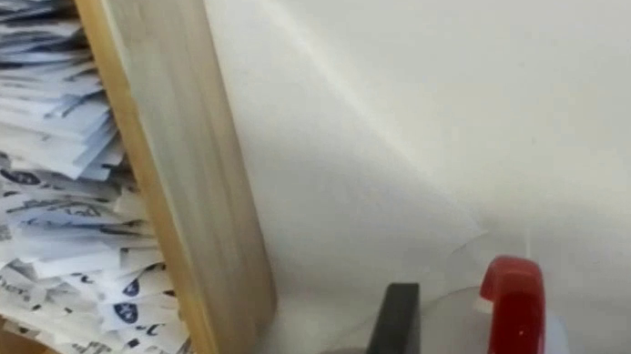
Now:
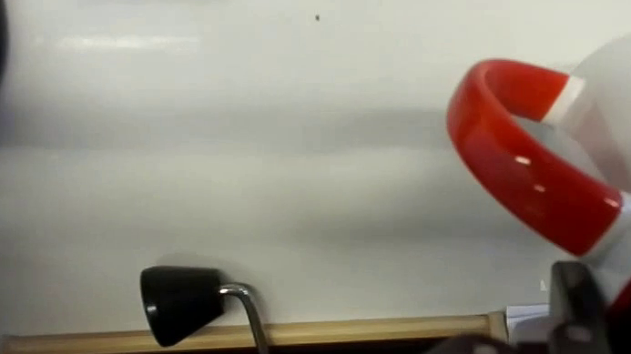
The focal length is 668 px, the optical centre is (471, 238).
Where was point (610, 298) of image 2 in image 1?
on the gripper
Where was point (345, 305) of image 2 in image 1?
out of view
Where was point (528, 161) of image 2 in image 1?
moved
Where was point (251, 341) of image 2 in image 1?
out of view
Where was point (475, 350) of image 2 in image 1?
on the gripper
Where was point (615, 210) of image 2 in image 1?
moved
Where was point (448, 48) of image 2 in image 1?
out of view
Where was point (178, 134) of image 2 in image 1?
out of view
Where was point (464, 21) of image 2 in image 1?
out of view
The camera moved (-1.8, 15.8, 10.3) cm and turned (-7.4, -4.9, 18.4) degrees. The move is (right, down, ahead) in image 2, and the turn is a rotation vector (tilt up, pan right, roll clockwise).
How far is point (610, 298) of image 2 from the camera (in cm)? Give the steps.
In image 1: it moves with the camera, so can't triangulate
Estimated depth ~ 14.1 cm
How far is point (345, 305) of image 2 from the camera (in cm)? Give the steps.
In image 1: out of view, so can't triangulate
Estimated depth ~ 34.4 cm
